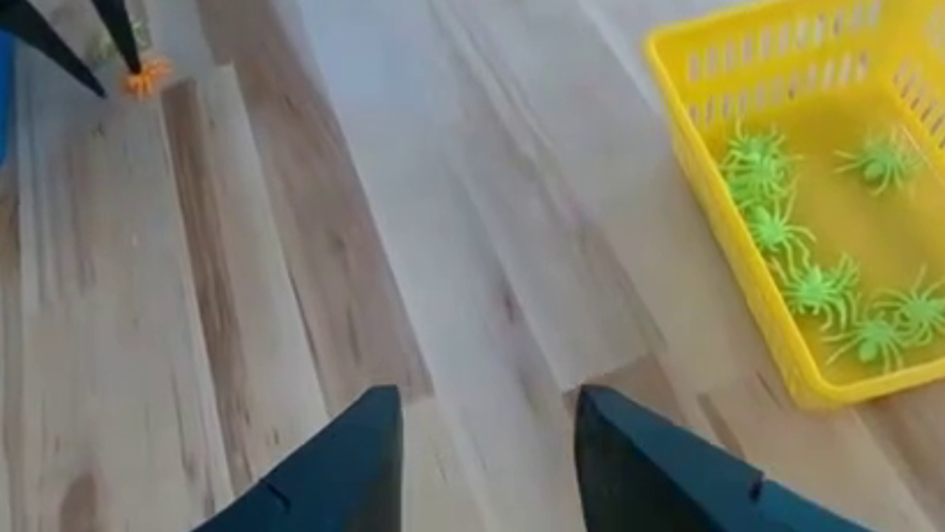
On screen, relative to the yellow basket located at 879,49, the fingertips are lower.
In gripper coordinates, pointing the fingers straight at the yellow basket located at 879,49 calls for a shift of 0.167 m right and 0.041 m up.
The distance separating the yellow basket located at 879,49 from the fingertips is 0.275 m.
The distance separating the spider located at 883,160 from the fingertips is 0.257 m.
